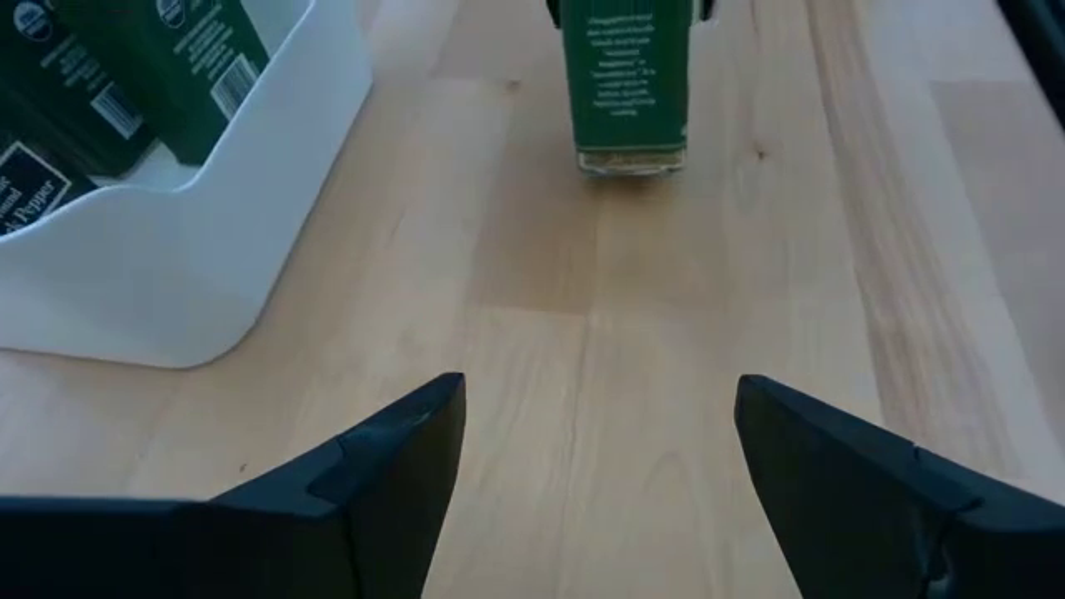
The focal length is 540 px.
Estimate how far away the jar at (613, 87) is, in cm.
18.2
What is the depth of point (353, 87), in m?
0.251
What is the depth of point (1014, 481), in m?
0.153
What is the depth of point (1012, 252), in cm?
19.3
